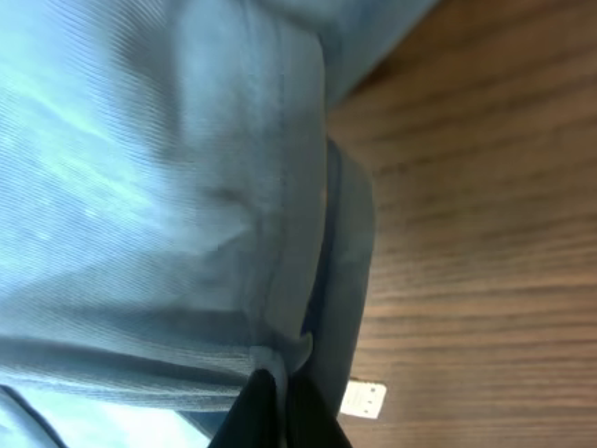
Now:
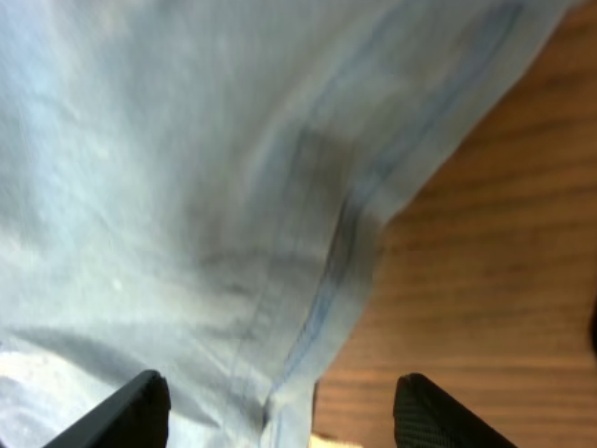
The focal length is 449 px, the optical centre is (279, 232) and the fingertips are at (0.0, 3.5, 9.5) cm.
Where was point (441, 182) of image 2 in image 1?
[448, 85]
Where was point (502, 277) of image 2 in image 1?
[522, 188]
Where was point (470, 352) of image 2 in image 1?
[493, 274]
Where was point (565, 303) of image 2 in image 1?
[594, 211]
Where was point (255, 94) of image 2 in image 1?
out of view
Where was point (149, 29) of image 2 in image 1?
out of view
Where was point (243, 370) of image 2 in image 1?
[255, 303]
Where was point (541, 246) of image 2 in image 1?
[564, 147]
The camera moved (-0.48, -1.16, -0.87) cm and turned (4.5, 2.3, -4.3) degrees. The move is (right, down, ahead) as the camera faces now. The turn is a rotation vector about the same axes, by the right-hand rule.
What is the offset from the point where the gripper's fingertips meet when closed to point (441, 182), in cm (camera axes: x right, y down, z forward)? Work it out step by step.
Same point in image 1: (448, 85)
Lens distortion: small
With the camera's turn undone = (448, 85) rotated by (-4.5, -2.3, 4.3) degrees = (433, 137)
Parallax in y = 137 - 182 = -45 px
Pixels from centre = 137 - 232 = -95 px
Depth = (focal length · move down - pixels from centre · move ahead) / parallax = (449 · (-1.16) - (-95) · (-0.87)) / (-45) = (-520.84 - 82.65) / (-45) = -603.49 / (-45) = 13.4 cm
Right of the camera = (x - centre x) · depth / focal length = (441 - 279) · 13.4 / 449 = 4.8 cm
Down from the camera = (y - centre y) · depth / focal length = (182 - 232) · 13.4 / 449 = -1.5 cm
Offset = (right, down, depth) - fingertips = (4.8, -1.5, 13.4) - (0.0, 3.5, 9.5) = (4.8, -5.0, 3.9) cm
Is that point where the fingertips would close? no
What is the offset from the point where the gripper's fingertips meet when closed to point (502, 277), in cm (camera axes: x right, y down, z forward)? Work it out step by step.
Same point in image 1: (522, 188)
Lens distortion: small
With the camera's turn undone = (522, 188) rotated by (-4.5, -2.3, 4.3) degrees = (500, 241)
Parallax in y = 241 - 277 = -36 px
Pixels from centre = 241 - 232 = 9 px
Depth = (focal length · move down - pixels from centre · move ahead) / parallax = (449 · (-1.16) - 9 · (-0.87)) / (-36) = (-520.84 - (-7.83)) / (-36) = -513.01 / (-36) = 14.3 cm
Right of the camera = (x - centre x) · depth / focal length = (502 - 279) · 14.3 / 449 = 7.1 cm
Down from the camera = (y - centre y) · depth / focal length = (277 - 232) · 14.3 / 449 = 1.4 cm
Offset = (right, down, depth) - fingertips = (7.1, 1.4, 14.3) - (0.0, 3.5, 9.5) = (7.1, -2.1, 4.8) cm
Is that point where the fingertips would close? no
